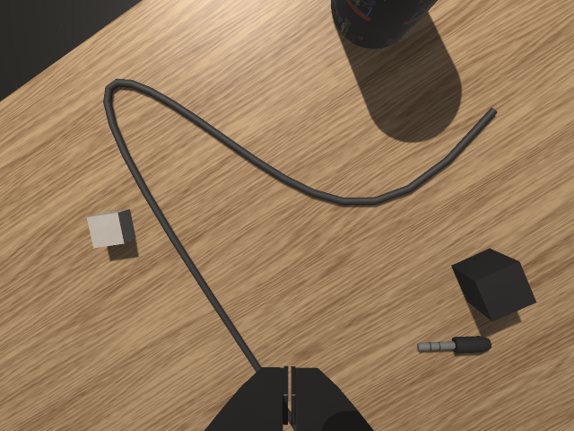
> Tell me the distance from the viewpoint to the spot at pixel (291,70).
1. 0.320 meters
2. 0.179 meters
1
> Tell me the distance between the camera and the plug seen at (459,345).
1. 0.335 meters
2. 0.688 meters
1
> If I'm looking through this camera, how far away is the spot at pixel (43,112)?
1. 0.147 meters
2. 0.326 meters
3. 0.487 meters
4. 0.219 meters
2
